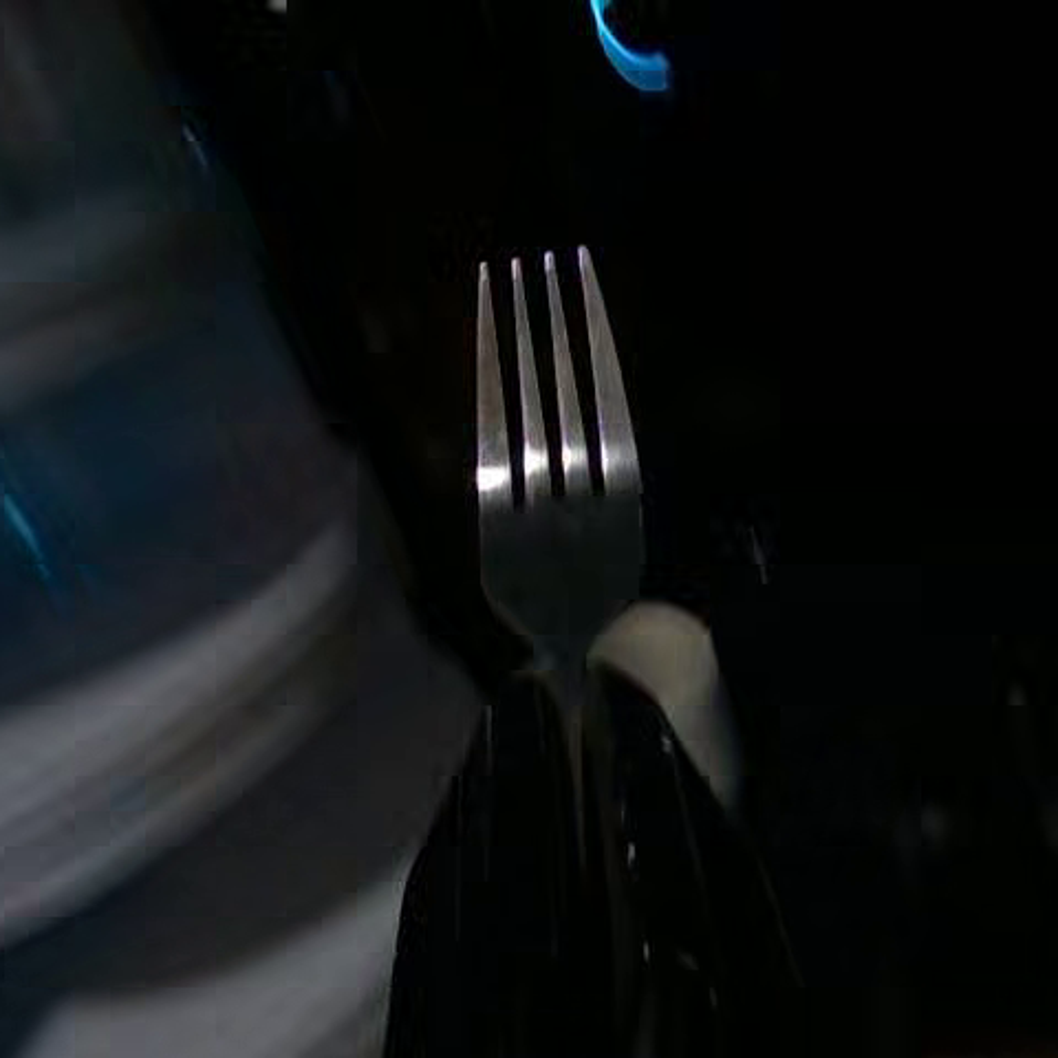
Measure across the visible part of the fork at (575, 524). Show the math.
Real span: about 2.1 cm
Edges: (478, 528), (639, 522)
Span in pixels = sqrt((639 - 478)^2 + (528 - 522)^2) = 161 px
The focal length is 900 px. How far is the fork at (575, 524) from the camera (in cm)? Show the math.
Distance from the camera = focal length * real span / span in pixels = 900 * 2.1 / 161 = 11.7 cm
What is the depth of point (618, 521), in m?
0.115
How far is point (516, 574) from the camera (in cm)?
11.4
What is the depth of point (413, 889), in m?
0.079
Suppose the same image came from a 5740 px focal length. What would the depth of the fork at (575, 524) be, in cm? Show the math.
Distance from the camera = focal length * real span / span in pixels = 5740 * 2.1 / 161 = 74.9 cm
